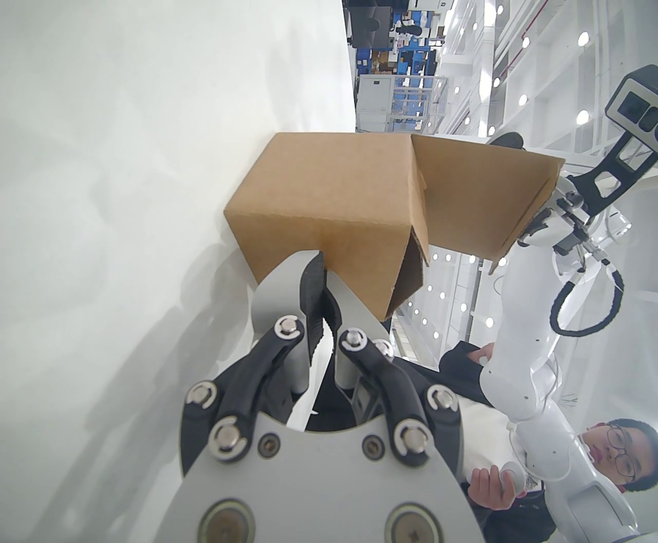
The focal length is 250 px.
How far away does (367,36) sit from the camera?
3.54 meters

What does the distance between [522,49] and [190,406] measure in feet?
23.44

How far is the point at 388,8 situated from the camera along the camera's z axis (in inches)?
120.11

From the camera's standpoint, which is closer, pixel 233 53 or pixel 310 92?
pixel 233 53

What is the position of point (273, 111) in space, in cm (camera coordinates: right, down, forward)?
(-2.9, -10.0, 14.8)

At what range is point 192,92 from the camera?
0.08 m

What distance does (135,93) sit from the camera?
0.199 feet

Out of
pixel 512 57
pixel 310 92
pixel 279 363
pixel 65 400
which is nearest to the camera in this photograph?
pixel 65 400

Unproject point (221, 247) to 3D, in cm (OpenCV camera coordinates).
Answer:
(-4.5, -1.3, 10.9)

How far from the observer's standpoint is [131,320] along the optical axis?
0.221ft

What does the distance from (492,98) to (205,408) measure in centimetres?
720.3

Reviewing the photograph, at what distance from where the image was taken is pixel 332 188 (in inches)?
4.53

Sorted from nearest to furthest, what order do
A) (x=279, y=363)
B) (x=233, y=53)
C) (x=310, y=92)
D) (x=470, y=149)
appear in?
(x=279, y=363) → (x=233, y=53) → (x=470, y=149) → (x=310, y=92)

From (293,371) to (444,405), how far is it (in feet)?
0.16

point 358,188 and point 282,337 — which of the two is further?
point 358,188

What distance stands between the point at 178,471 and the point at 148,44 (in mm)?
143

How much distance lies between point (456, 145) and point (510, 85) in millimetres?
6760

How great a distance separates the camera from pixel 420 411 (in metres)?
0.06

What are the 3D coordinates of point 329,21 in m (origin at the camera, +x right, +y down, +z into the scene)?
(0.009, -0.278, 0.253)

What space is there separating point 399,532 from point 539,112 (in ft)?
20.55

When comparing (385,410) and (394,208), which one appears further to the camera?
(394,208)

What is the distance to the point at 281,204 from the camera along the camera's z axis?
10.9 cm

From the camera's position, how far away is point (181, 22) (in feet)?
0.23
